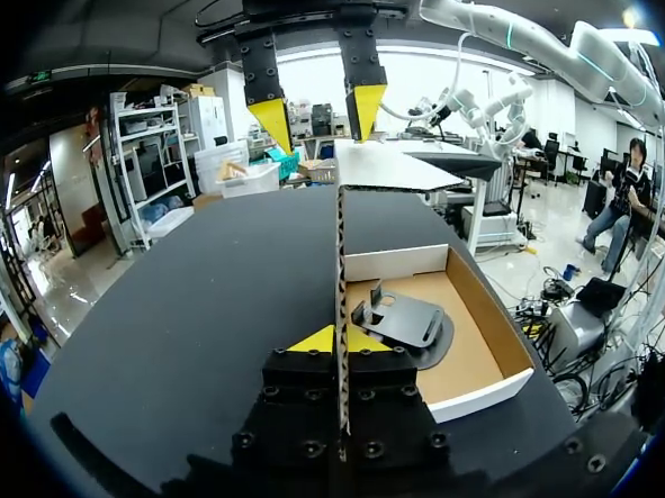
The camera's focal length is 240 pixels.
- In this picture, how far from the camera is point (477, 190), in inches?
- About 49.2 in
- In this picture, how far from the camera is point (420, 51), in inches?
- About 126.8 in
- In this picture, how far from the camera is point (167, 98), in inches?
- About 96.0 in
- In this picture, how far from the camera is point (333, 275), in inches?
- About 12.2 in
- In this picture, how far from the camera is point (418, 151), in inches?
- About 52.4 in
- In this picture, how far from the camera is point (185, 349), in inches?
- About 8.3 in
